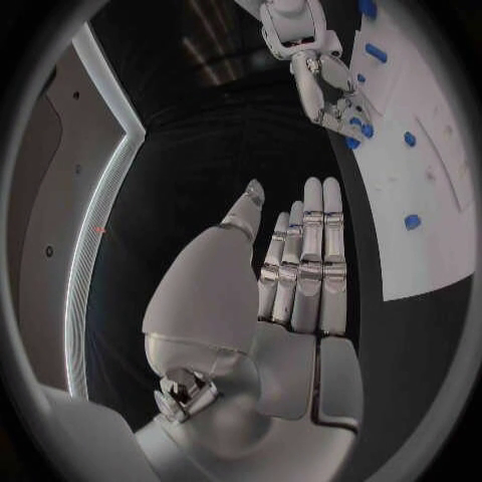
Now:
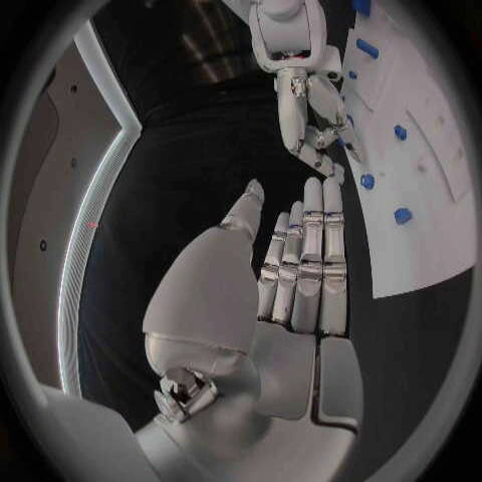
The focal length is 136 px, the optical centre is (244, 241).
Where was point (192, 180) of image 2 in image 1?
[197, 183]
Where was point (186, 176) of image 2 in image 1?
[190, 179]
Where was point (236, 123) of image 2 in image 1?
[239, 124]
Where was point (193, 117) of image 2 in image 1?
[196, 120]
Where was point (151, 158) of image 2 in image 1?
[155, 162]
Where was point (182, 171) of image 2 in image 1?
[186, 174]
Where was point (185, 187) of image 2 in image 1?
[190, 190]
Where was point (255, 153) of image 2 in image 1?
[259, 154]
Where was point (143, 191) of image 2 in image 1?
[147, 195]
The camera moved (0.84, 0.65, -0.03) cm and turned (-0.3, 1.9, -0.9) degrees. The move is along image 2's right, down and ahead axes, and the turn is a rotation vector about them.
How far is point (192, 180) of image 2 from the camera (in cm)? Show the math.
In image 1: (197, 183)
Lens distortion: too large to triangulate
Depth ~ 80.7 cm
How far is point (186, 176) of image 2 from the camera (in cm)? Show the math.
In image 1: (190, 179)
Lens distortion: too large to triangulate
Depth ~ 82.5 cm
